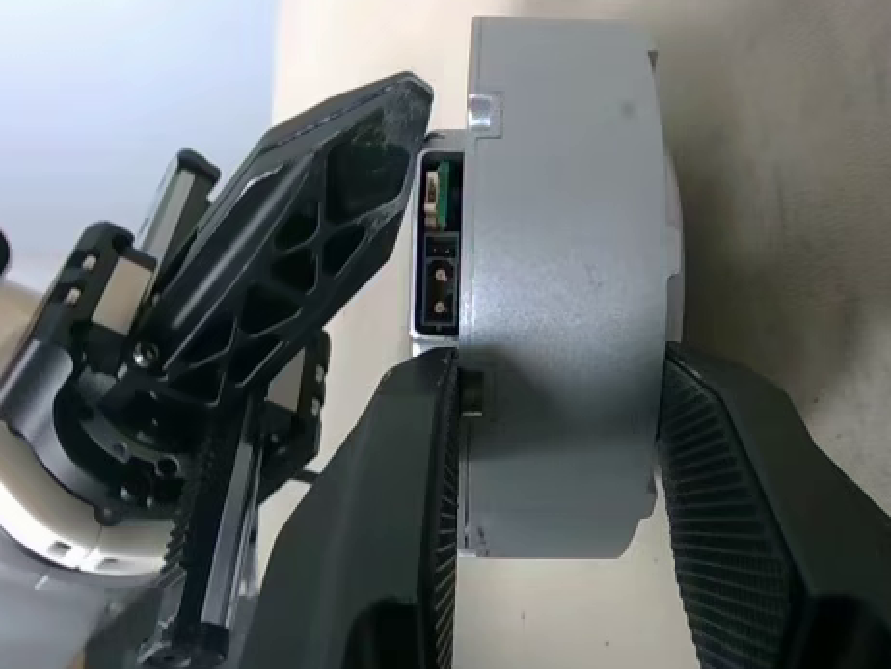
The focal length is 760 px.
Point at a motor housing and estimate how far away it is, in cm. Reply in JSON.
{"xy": [560, 282], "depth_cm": 8.8}
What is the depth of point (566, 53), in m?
0.103
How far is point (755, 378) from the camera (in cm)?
7.8
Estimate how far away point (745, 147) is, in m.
0.129
